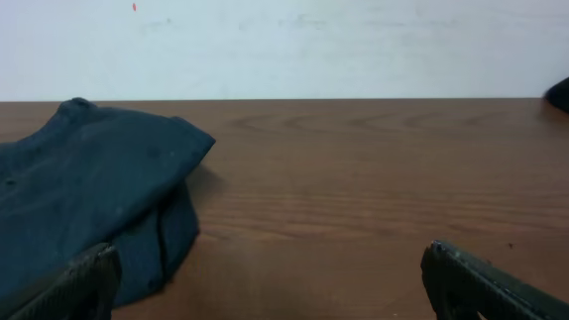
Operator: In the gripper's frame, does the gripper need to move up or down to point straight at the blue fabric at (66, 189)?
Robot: down
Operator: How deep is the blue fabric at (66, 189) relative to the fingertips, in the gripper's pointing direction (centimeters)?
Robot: 14.6 cm
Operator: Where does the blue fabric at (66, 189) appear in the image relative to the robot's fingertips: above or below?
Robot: above
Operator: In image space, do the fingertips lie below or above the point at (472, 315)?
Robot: above
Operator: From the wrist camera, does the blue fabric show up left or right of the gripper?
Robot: left
